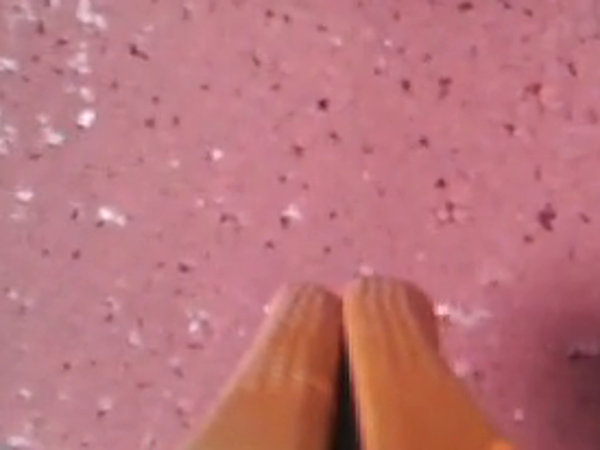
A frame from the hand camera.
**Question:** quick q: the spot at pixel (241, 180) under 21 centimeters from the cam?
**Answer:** Yes

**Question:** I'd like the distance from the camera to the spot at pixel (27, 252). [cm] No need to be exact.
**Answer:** 17

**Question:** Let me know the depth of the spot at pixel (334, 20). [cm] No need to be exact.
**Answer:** 15

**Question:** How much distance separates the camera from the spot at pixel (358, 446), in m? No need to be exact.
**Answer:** 0.09

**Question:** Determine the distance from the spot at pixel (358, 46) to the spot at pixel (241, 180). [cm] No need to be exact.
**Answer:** 3

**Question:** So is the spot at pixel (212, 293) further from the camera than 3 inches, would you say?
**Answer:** Yes

